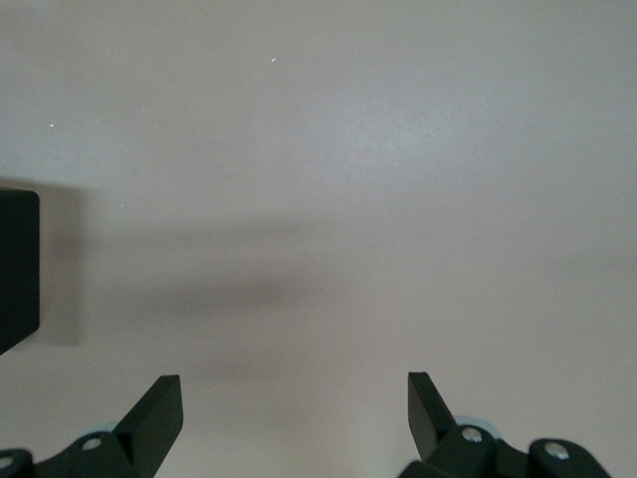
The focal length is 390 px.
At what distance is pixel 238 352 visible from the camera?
612mm

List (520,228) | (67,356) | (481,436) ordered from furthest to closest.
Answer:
(67,356), (520,228), (481,436)

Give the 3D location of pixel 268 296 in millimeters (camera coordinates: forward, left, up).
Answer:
(597, 82, -86)

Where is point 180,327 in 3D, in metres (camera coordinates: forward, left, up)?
(0.607, 0.222, -0.137)

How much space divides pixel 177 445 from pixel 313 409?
23.7cm

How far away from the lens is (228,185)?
1.867 feet

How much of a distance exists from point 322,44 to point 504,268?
42.3 centimetres

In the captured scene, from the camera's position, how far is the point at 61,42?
1.766 ft

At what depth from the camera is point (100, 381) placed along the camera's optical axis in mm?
624

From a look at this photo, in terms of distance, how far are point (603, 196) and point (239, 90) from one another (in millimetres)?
554

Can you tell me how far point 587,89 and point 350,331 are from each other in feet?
1.607

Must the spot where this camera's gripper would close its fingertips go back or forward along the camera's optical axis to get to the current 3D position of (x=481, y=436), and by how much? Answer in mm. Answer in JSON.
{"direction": "back", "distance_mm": 61}

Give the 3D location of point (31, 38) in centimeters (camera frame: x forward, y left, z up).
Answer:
(53.8, 40.7, 28.4)

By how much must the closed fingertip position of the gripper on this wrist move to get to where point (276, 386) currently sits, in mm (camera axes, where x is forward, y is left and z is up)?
(457, 62, -177)

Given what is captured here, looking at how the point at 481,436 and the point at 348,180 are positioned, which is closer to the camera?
the point at 481,436

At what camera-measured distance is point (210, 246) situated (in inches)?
23.03

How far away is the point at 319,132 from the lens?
555 millimetres

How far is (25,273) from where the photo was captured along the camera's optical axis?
21.58 inches

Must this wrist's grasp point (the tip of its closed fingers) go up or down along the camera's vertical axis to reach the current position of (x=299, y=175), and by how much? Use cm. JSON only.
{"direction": "up", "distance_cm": 15.5}

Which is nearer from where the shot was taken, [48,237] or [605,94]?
[605,94]

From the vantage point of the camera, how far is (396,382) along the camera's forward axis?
617 millimetres

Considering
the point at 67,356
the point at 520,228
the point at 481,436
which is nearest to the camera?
the point at 481,436

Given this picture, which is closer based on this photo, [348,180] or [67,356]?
[348,180]

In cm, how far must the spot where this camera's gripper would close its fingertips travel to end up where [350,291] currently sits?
43.4

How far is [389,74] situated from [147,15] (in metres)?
0.347

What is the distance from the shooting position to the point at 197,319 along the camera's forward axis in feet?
1.983

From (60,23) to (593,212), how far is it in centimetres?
81.4
